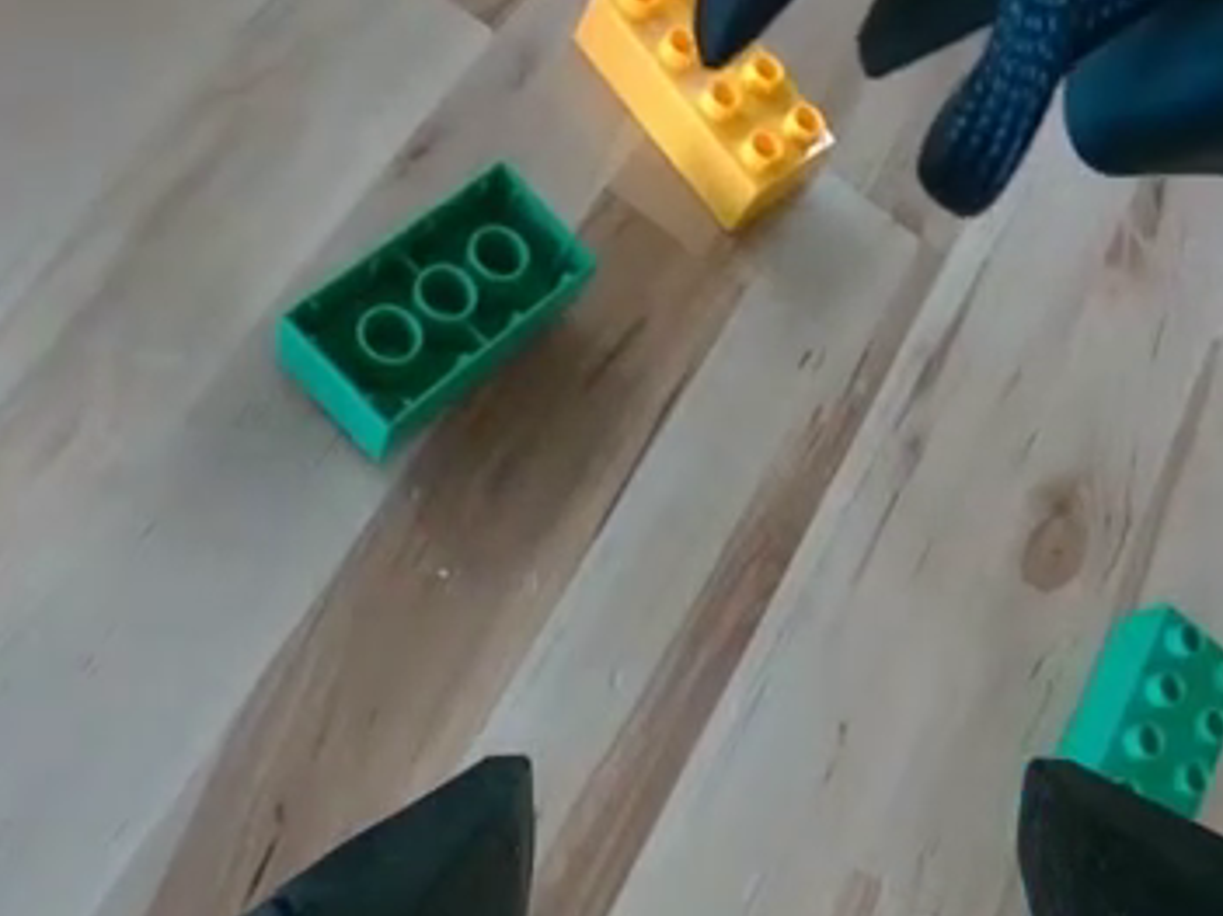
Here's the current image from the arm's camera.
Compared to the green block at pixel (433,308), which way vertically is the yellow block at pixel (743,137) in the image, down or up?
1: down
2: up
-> 2: up
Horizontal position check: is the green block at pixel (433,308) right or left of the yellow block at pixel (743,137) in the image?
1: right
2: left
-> 2: left
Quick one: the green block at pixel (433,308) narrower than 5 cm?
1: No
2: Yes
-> 2: Yes
